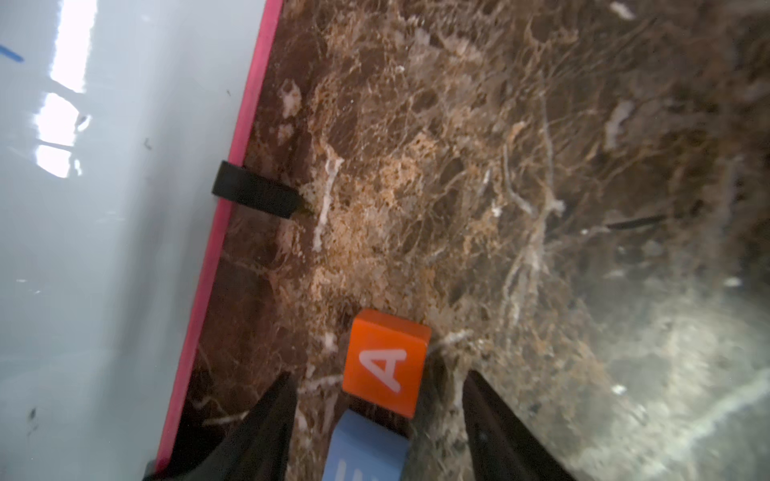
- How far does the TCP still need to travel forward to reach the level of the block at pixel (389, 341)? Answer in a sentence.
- The forward offset of the block at pixel (389, 341) from the gripper's fingertips along the approach axis is 1.2 centimeters.
